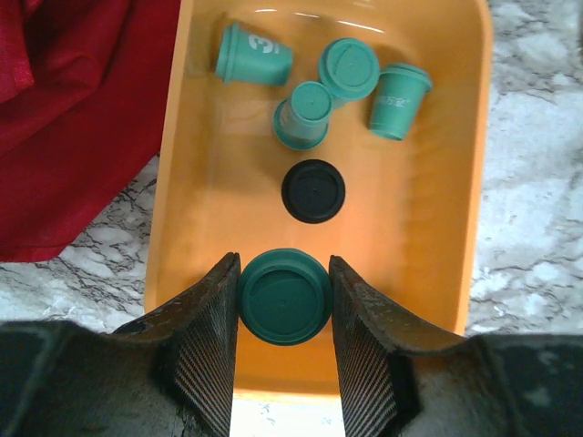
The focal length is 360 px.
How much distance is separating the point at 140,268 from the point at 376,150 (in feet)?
0.572

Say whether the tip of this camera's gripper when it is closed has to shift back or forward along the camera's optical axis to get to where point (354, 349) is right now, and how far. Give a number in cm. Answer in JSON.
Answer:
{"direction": "back", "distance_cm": 6.5}

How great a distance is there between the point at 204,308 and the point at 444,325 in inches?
5.96

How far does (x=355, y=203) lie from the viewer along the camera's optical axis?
0.795 feet

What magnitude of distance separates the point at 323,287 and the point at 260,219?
11.0 cm

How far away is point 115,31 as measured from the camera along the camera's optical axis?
0.211m

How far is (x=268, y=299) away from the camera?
130 mm

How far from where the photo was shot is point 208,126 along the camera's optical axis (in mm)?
225

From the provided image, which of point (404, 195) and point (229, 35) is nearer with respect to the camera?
point (229, 35)

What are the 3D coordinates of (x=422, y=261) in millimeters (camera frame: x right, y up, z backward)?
(82, -26, -222)

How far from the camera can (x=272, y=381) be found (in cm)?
18.1

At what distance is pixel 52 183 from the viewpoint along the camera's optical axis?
213 mm

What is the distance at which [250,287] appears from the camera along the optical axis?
0.425 feet

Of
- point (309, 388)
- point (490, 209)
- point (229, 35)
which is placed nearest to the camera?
point (309, 388)

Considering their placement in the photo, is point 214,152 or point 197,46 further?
point 214,152

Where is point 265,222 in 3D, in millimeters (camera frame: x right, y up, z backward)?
(-17, -2, -235)

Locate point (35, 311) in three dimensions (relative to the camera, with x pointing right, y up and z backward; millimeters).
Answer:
(-159, -57, -218)

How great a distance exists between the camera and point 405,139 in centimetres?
24.5

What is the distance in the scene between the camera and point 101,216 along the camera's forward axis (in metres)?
0.225

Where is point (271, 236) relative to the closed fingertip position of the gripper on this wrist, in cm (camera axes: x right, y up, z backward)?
(-0.7, 0.7, -8.6)

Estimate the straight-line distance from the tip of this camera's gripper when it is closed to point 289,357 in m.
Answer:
0.085

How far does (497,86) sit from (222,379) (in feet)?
0.912

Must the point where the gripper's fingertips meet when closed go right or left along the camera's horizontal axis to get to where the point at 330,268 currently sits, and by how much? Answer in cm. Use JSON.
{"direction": "right", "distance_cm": 2.2}

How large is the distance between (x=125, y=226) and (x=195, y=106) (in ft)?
0.297

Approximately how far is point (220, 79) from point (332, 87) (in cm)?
7.5

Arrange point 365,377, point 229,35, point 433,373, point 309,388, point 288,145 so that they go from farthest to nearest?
point 288,145, point 229,35, point 309,388, point 365,377, point 433,373
